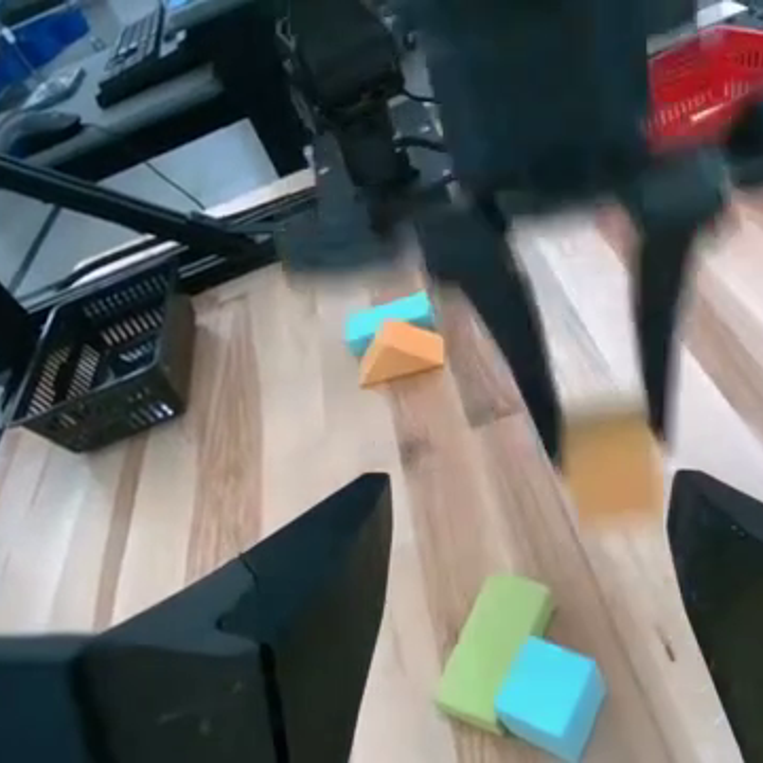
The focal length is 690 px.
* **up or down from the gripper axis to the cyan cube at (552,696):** down
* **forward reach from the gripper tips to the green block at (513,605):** 15 cm
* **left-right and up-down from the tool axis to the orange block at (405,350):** 5 cm left and 8 cm down
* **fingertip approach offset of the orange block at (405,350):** 32 cm
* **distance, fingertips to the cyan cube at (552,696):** 17 cm
